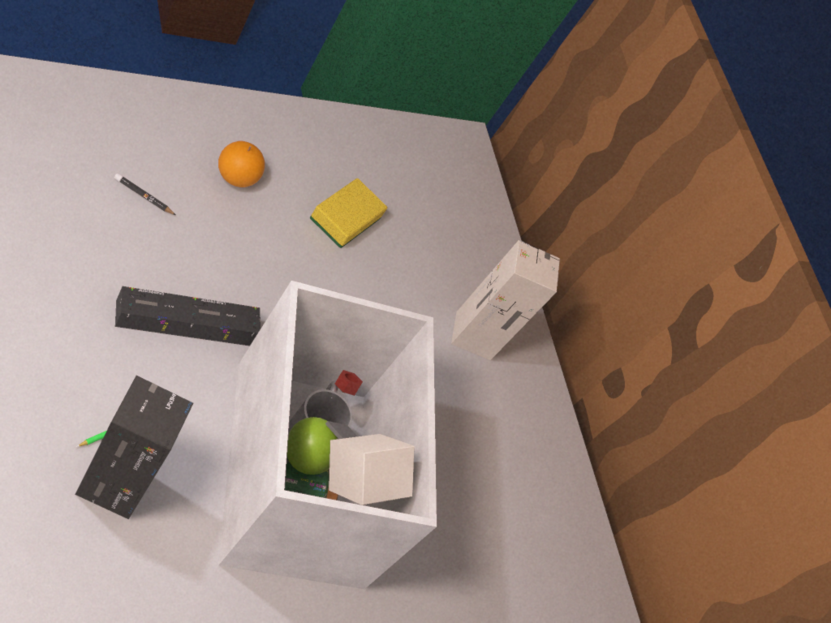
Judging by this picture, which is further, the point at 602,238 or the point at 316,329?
the point at 602,238

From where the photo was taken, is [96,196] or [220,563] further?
[96,196]

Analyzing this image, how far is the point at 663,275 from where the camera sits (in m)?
1.724

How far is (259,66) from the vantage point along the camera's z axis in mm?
2989

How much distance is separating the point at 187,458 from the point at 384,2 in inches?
56.26

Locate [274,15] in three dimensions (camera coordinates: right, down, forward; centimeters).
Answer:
(-38.8, -81.7, 312.2)

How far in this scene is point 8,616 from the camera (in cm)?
129.2

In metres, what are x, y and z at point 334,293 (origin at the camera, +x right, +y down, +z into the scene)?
(-0.104, -0.024, 1.459)

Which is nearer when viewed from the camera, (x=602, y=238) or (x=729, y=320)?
(x=729, y=320)

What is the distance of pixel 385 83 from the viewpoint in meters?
2.722

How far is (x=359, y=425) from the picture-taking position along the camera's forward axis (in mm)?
1634

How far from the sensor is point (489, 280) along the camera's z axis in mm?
1736

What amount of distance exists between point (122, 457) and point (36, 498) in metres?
0.157

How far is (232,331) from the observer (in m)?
1.589

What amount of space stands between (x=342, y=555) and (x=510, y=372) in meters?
0.518

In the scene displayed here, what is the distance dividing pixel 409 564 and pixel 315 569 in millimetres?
161

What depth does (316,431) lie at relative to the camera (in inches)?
56.14
